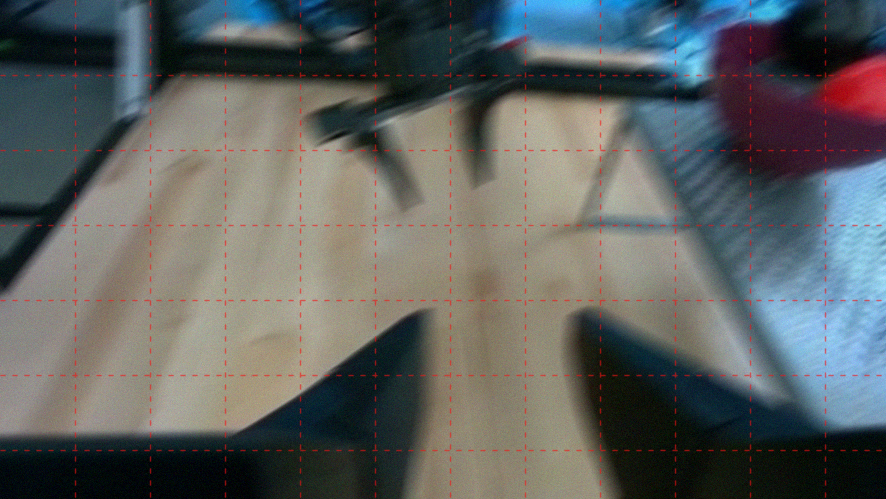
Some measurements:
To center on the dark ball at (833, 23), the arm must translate right.
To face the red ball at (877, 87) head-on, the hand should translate 23.9 centimeters to the right and 5.2 centimeters up.
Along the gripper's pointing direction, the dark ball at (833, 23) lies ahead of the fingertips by 25.2 centimeters.
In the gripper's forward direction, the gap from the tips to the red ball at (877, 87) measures 20.9 centimeters.
